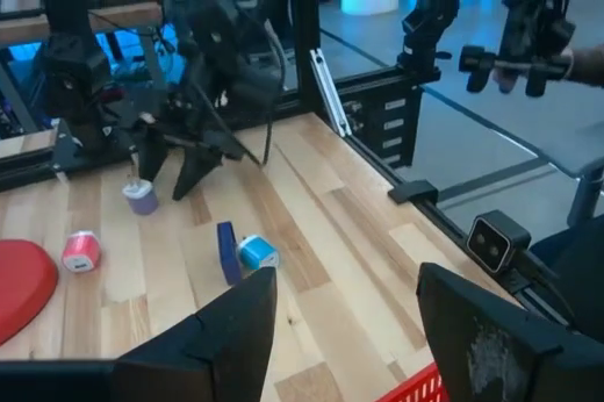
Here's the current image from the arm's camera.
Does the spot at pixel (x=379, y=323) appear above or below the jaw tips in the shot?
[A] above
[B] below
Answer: B
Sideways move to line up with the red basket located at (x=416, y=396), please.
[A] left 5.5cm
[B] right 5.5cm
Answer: B
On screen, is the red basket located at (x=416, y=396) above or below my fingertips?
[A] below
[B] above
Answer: A
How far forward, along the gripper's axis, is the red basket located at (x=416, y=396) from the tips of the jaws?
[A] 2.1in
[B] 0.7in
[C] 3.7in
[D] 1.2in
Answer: C
